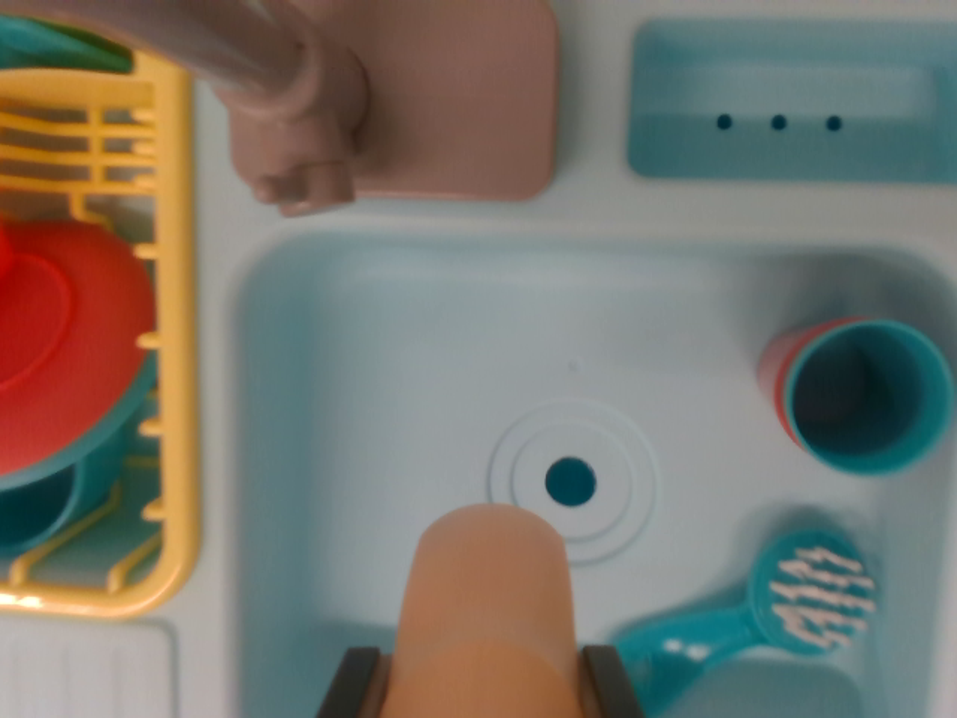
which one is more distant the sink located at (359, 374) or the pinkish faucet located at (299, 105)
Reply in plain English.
In terms of distance to the camera, between the sink located at (359, 374) and the pinkish faucet located at (299, 105) the larger belongs to the sink.
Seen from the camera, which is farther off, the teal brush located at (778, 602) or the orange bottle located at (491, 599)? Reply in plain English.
In terms of distance to the camera, between the teal brush located at (778, 602) and the orange bottle located at (491, 599) the larger belongs to the teal brush.
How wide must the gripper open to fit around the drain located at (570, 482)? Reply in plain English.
A grasp on the drain located at (570, 482) requires a jaw opening of about 0.7 inches.
